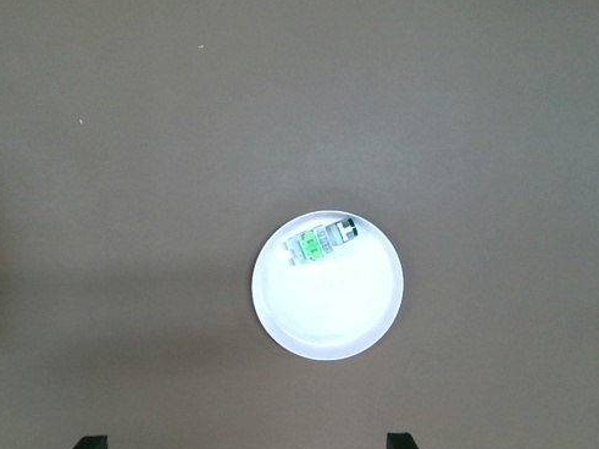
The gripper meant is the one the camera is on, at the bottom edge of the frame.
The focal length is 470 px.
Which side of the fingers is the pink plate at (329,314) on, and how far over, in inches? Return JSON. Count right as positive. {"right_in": 3.1}
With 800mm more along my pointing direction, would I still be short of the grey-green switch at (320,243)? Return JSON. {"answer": false}
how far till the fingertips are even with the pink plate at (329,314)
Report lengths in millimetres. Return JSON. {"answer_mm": 427}
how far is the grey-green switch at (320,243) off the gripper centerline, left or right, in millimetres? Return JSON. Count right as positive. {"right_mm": 63}
